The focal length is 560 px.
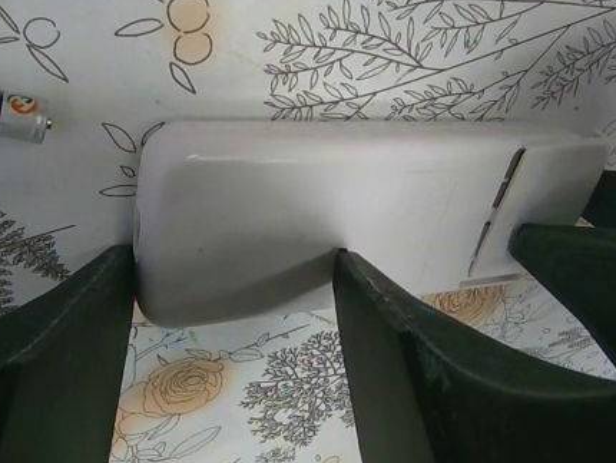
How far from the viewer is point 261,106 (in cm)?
13.9

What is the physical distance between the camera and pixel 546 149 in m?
0.163

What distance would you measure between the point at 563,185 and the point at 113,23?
0.441ft

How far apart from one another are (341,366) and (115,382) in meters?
0.105

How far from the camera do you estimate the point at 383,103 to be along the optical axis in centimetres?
15.3

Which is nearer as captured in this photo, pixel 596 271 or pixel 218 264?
pixel 218 264

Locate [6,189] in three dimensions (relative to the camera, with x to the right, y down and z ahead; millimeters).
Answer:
(-70, -9, 123)

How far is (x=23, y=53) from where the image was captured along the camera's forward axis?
10.9 cm

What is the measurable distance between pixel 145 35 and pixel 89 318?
2.43 inches

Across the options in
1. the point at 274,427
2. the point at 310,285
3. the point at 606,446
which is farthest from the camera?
the point at 274,427

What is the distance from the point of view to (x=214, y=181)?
12.3 centimetres

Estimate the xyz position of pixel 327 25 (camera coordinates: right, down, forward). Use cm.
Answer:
(0.5, -5.0, 13.4)

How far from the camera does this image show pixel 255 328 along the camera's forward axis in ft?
0.596

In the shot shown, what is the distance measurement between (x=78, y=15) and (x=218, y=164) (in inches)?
1.69

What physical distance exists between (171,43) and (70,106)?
27mm

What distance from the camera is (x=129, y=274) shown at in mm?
133

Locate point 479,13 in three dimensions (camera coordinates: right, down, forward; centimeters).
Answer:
(4.5, -5.7, 15.0)

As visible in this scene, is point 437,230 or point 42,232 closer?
point 42,232

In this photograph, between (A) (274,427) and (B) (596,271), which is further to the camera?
(A) (274,427)

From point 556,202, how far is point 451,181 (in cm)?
4.3

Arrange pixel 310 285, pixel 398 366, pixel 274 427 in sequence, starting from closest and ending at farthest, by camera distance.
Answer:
pixel 398 366, pixel 310 285, pixel 274 427

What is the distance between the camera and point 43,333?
84 mm

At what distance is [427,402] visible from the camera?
79 mm
